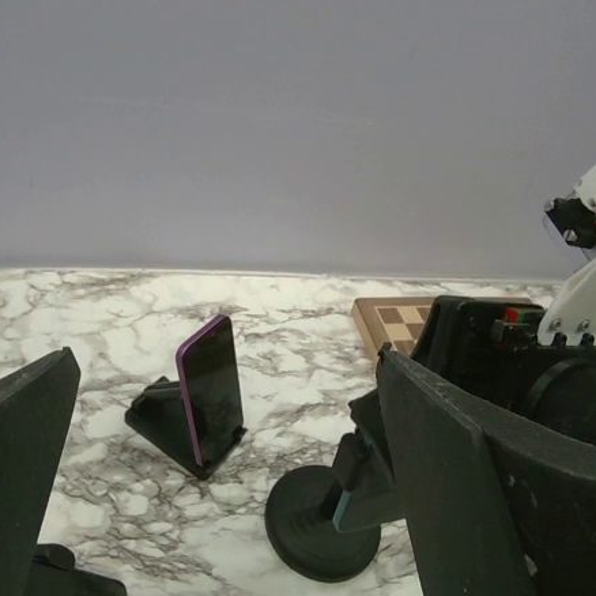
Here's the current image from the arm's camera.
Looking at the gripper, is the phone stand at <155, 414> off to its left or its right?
Relative to the gripper, the phone stand at <155, 414> is on the left.
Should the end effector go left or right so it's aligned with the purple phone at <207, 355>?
The purple phone at <207, 355> is positioned to the gripper's left.
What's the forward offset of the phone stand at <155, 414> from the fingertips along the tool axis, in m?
In the gripper's forward direction, the gap from the tips to the phone stand at <155, 414> measures 0.187 m.
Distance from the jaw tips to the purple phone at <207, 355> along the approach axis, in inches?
The approach depth from the fingertips to the purple phone at <207, 355> is about 7.3 in.
